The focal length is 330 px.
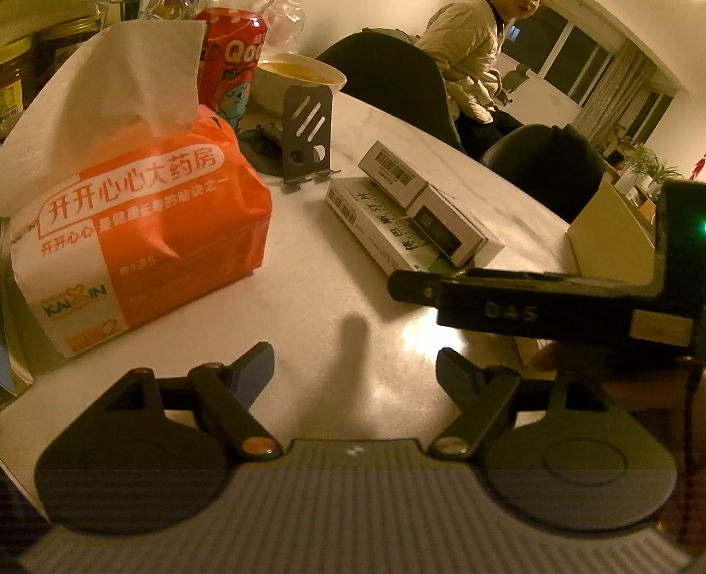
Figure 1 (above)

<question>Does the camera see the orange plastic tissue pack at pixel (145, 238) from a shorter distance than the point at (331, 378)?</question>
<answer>Yes.</answer>
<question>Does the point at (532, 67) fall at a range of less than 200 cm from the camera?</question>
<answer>No.</answer>
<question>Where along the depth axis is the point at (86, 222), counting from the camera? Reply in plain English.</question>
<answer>Along the camera's viewing axis, the point at (86, 222) is 9.4 cm out.</answer>
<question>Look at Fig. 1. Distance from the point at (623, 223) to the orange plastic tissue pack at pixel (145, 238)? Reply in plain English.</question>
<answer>Measured point to point, the orange plastic tissue pack at pixel (145, 238) and the point at (623, 223) are 47.0 cm apart.</answer>
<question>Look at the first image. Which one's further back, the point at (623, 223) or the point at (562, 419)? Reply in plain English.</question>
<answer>Of the point at (623, 223) and the point at (562, 419), the camera is farther from the point at (623, 223).</answer>
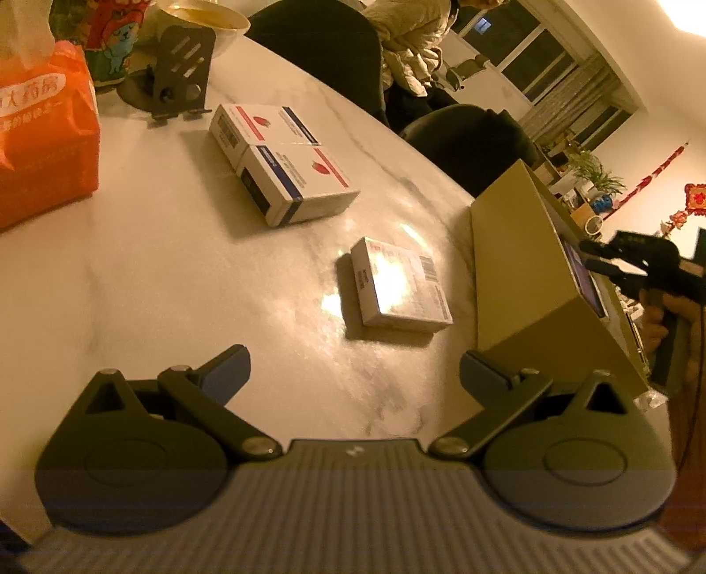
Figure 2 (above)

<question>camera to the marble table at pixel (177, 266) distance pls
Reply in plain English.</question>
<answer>Along the camera's viewing axis, the marble table at pixel (177, 266) is 17.4 cm out.</answer>
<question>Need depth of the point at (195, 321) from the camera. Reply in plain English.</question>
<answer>Measured from the camera, the point at (195, 321) is 16.4 cm away.</answer>
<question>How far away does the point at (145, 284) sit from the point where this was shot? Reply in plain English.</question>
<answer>Seen from the camera, the point at (145, 284) lies at a depth of 15.5 cm.</answer>
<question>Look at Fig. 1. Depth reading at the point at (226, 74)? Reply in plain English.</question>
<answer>Looking through the camera, the point at (226, 74) is about 19.3 cm away.</answer>
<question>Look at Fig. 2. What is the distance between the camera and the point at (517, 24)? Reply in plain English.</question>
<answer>The depth of the point at (517, 24) is 323.1 cm.</answer>
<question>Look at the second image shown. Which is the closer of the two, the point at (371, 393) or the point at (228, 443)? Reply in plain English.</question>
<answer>Between the point at (371, 393) and the point at (228, 443), the one closer to the camera is the point at (228, 443).</answer>
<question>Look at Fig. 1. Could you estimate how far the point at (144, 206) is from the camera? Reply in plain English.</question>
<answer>Measured from the camera, the point at (144, 206) is 11.2 cm away.</answer>
